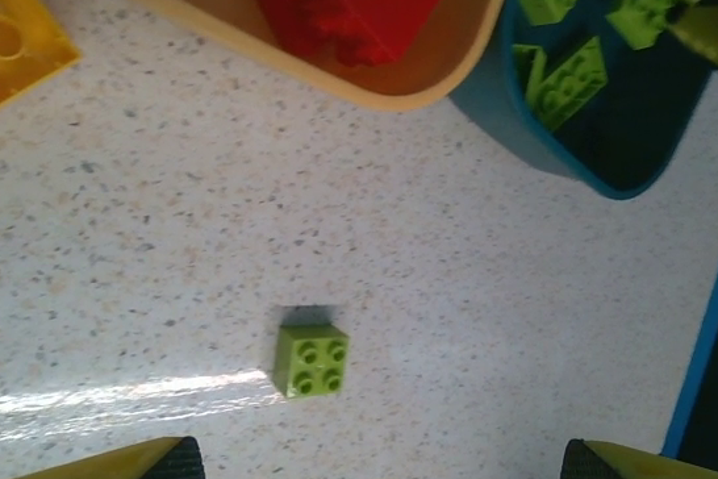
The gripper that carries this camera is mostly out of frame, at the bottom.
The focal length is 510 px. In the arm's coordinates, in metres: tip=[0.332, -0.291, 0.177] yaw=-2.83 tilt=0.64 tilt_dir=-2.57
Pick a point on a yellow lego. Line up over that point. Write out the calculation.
Yellow lego: at (11, 46)
Spot straight below the gripper: (161, 259)
Gap right in the image ≈ -0.040 m
Gap up in the image ≈ 0.080 m
Image right, in the arm's axes = (cos(yaw), sin(yaw)) = (cos(-2.83), sin(-2.83)) = (-0.952, -0.307)
Image up, in the arm's axes = (-sin(yaw), cos(yaw)) = (0.307, -0.952)
Move = gap right × image right + gap up × image up = -0.040 × (-0.952, -0.307) + 0.080 × (0.307, -0.952) = (0.063, -0.064) m
Target = tip + move = (0.332, -0.291) + (0.063, -0.064) = (0.395, -0.355) m
Length of the move = √(0.063² + (-0.064)²) = 0.090 m
Already lined up (within 0.02 m)? 0.090 ≥ 0.02, so no
